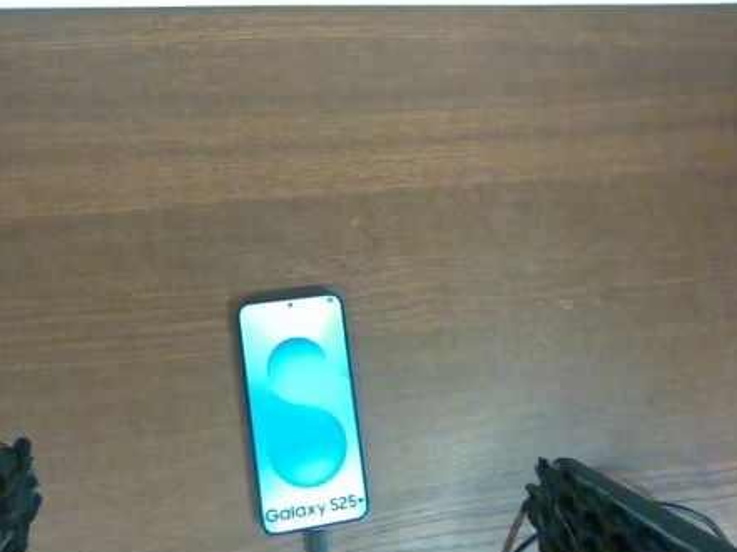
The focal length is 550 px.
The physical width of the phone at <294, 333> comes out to 74 millimeters.
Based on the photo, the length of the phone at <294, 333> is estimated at 158 millimeters.
